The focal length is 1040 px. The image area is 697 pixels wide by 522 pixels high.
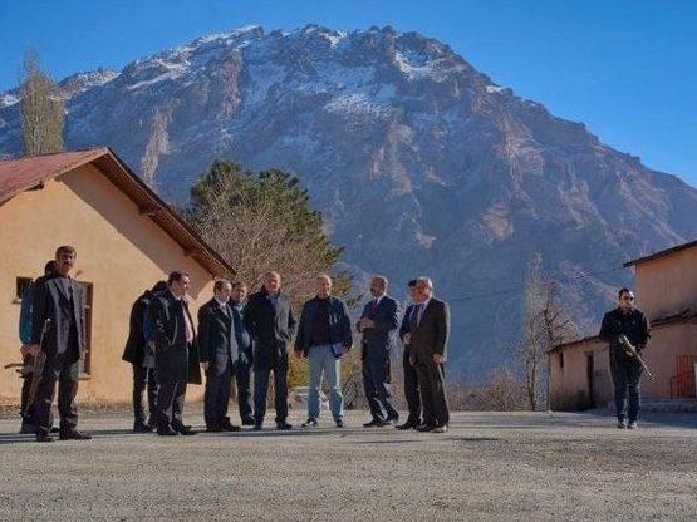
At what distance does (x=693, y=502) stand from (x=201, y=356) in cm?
673

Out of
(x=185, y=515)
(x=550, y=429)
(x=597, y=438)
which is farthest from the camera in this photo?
(x=550, y=429)

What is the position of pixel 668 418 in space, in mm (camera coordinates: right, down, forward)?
(5854, 2881, 18880)

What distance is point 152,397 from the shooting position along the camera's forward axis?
12.5m

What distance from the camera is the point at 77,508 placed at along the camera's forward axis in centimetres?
610

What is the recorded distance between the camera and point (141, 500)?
6.42 metres

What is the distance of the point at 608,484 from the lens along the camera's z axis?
7.32 meters

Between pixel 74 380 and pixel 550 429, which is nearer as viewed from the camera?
pixel 74 380

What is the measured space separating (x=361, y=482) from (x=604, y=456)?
310 cm

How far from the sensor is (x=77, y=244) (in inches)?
899

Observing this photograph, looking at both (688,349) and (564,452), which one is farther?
(688,349)

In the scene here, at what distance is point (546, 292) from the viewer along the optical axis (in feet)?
201

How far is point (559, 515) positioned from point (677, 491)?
1.47 m

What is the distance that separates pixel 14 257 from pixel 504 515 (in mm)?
17113

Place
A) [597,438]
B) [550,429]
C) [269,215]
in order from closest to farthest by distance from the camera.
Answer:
[597,438] < [550,429] < [269,215]

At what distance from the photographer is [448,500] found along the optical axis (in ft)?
21.4

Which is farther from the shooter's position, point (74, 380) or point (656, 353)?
point (656, 353)

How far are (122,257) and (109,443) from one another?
14579 millimetres

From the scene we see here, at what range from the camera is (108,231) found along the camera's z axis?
24.0m

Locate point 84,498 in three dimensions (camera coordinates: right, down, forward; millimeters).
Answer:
(-1640, 1481, 6469)

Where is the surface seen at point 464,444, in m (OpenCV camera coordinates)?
(1.16, 1.85, 10.42)

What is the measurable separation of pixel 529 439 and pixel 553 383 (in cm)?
2854

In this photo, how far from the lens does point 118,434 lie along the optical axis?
11.6 meters
